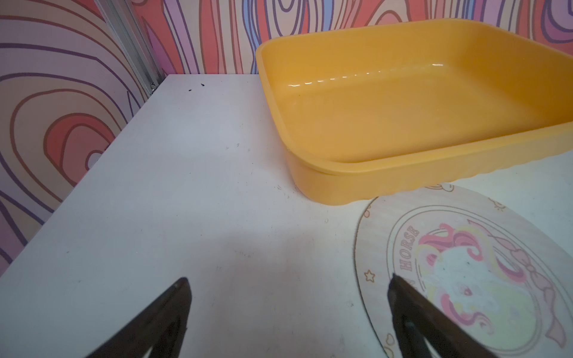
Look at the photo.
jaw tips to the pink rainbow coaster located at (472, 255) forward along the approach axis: 0.058 m
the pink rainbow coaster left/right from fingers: right by 0.155 m
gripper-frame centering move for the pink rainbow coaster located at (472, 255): right by 0.155 m, then down by 0.042 m
